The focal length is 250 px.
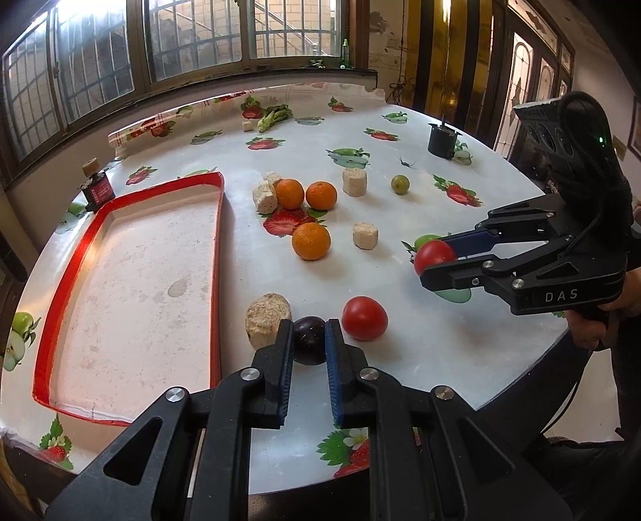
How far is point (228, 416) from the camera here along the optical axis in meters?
0.060

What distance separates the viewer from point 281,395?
0.075 meters

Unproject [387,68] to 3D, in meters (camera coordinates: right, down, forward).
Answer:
(0.503, -1.225, 1.137)

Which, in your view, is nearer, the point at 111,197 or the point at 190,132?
the point at 111,197

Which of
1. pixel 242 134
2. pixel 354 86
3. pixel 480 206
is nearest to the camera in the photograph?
pixel 480 206

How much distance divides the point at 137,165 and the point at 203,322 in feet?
1.619

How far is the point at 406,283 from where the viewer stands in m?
0.211

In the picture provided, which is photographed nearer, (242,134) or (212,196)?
(212,196)

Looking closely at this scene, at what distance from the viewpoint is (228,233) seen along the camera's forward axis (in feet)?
0.858

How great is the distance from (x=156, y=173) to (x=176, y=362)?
0.396m

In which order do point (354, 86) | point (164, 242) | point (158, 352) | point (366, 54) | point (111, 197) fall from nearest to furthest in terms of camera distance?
point (158, 352) < point (164, 242) < point (111, 197) < point (354, 86) < point (366, 54)

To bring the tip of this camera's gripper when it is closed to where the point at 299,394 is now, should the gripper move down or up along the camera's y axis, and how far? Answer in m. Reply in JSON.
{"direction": "down", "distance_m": 0.053}

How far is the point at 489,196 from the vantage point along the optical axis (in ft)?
1.077

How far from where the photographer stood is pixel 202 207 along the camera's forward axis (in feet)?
0.967

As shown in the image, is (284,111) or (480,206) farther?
(284,111)

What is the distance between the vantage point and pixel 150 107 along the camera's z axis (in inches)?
37.63

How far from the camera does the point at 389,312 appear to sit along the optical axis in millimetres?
192

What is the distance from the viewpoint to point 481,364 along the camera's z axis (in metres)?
0.152

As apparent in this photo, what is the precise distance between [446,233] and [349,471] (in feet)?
0.864

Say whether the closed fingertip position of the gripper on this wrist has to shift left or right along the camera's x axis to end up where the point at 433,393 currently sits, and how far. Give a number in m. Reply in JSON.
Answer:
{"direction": "right", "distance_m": 0.043}

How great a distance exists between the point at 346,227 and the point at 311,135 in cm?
31.4

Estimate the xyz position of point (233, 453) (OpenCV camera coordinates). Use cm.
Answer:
(-1.8, 4.7, 4.6)

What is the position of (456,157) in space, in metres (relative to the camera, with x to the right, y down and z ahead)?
(0.319, -0.226, 0.425)

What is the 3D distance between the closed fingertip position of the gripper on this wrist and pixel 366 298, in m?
0.061

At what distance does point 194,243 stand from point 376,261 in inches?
7.50

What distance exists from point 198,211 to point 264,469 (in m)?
0.286

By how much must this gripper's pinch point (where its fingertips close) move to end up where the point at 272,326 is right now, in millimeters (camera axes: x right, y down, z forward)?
(-23, 7, 28)
